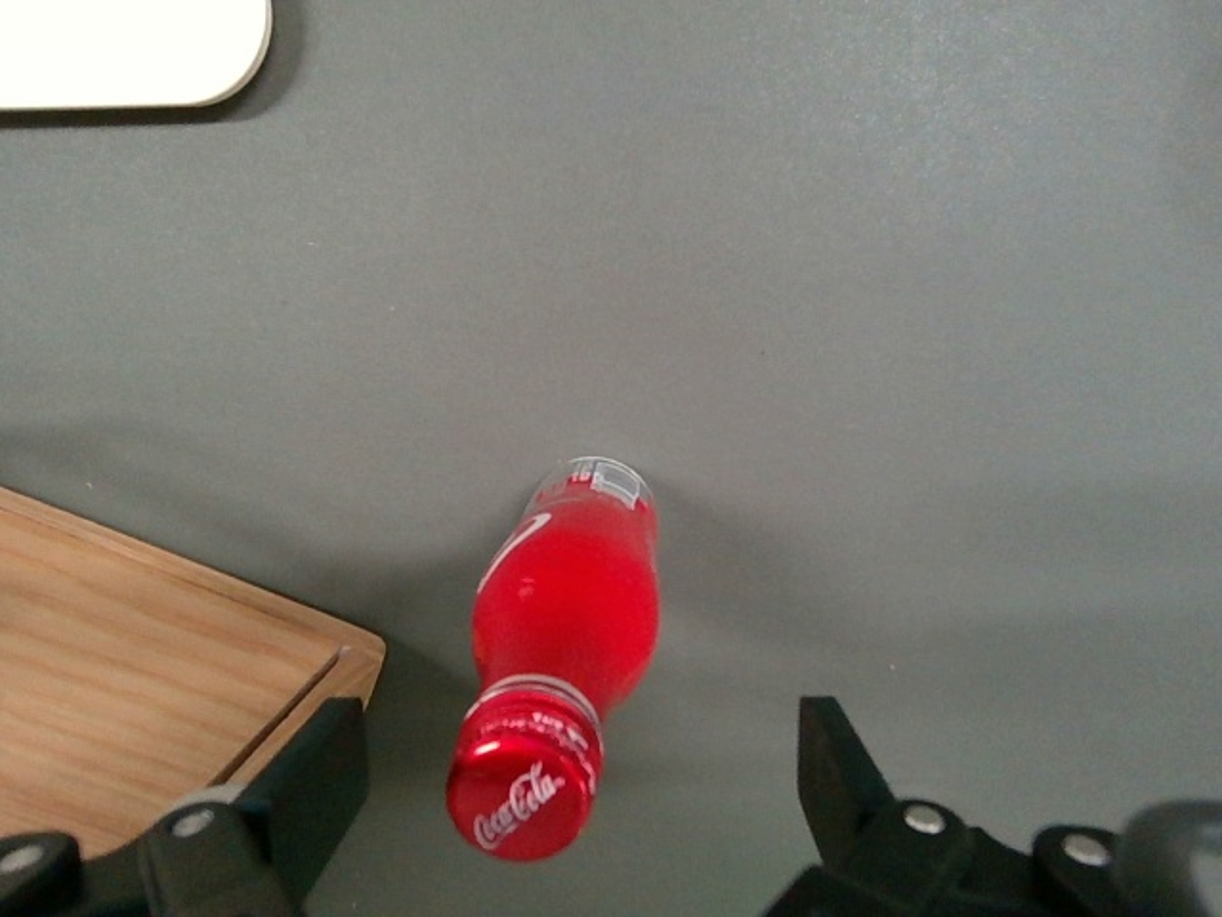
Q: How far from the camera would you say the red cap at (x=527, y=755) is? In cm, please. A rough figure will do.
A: 13 centimeters.
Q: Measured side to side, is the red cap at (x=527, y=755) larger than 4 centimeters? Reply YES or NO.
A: NO.
